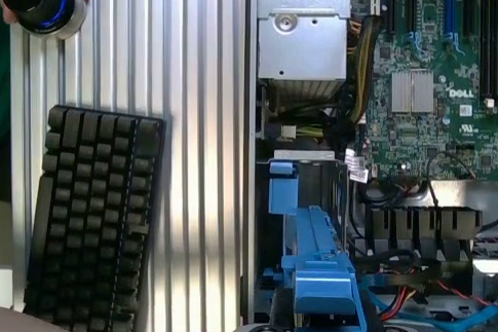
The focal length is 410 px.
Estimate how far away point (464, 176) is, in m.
0.424
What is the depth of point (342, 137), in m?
0.380
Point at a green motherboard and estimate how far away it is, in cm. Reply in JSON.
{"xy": [496, 56], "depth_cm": 42.0}
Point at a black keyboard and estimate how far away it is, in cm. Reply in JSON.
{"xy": [101, 160], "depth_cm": 41.9}
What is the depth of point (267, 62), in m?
0.283
